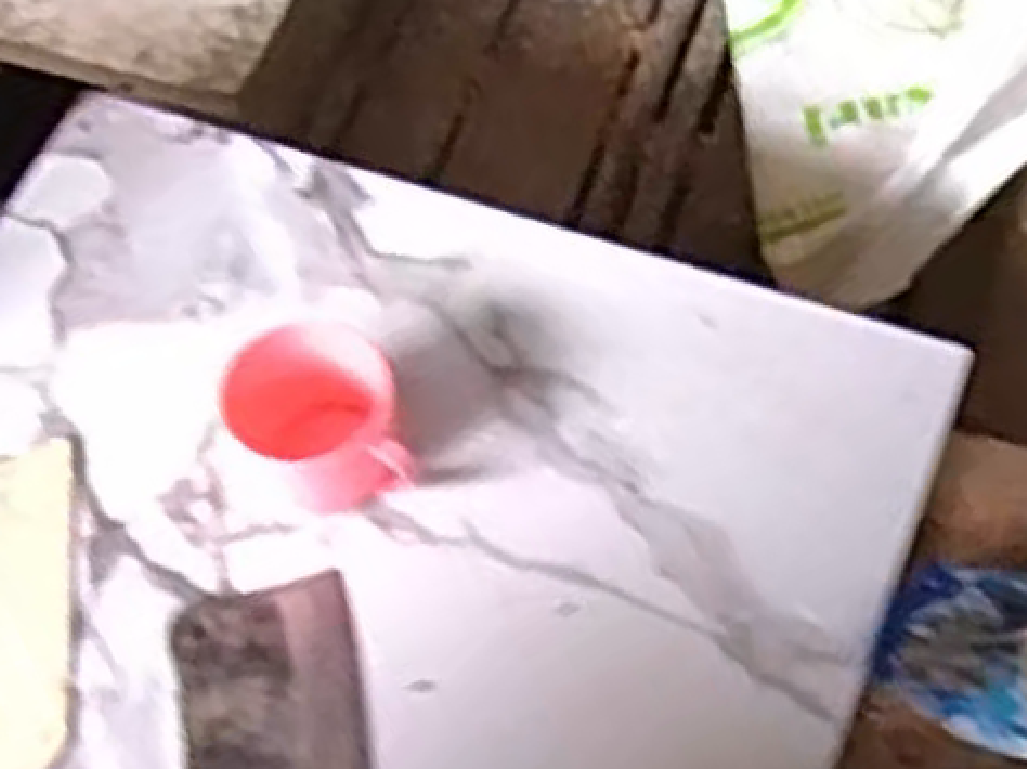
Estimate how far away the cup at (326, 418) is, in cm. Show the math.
Edge pixels: (218, 418), (399, 418)
Actual span ≈ 8.3 cm
Span in pixels = 399 - 218 = 181 px
Focal length ≈ 1590 px
Depth = focal length * actual span / span in pixels = 1590 * 8.3 / 181 = 72.9 cm
